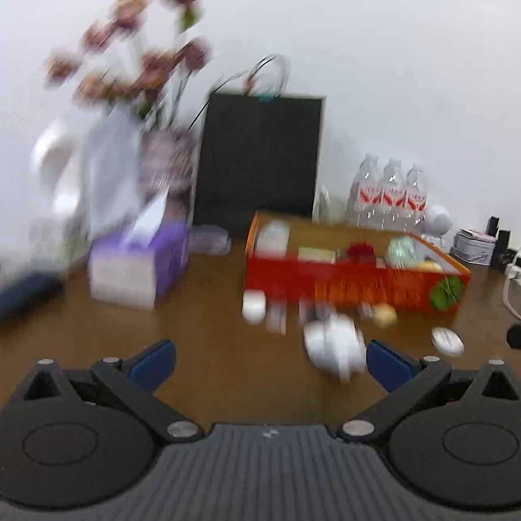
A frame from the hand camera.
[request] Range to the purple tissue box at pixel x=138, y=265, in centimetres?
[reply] about 33 centimetres
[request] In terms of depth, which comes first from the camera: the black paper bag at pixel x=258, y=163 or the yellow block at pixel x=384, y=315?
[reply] the yellow block
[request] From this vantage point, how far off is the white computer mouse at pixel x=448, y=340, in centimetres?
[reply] about 32 centimetres
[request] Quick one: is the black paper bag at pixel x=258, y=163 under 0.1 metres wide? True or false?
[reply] false
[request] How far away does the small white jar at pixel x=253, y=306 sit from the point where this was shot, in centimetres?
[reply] about 36 centimetres
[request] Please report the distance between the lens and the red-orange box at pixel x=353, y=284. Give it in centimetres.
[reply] about 37 centimetres
